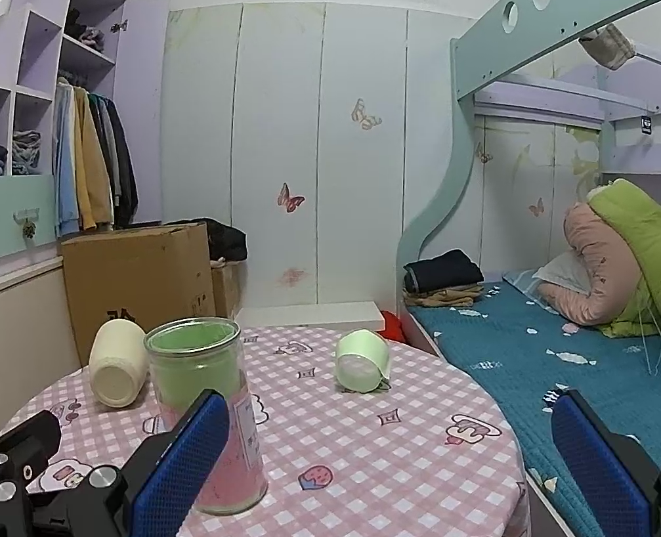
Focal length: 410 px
Prompt: The point at (65,382) is how far from the point at (134,45)?
(A) 3.4 m (B) 2.4 m (C) 1.7 m
Response: C

Prompt: How far away from the viewer does the point at (642,52) sit?
(A) 0.5 m (B) 0.8 m
Response: B

Prompt: Looking at this photo, what's the depth of the point at (581,293)?
(A) 0.8 m (B) 1.3 m (C) 2.1 m
Response: B

Prompt: Judging from the image, how far is the point at (108,219) from the point at (642,52)?
(A) 0.4 m (B) 1.1 m (C) 1.9 m (D) 0.7 m
Response: C

Prompt: Any idea how far the point at (581,293) is from the point at (578,187)?
(A) 0.8 m (B) 1.4 m
Response: A

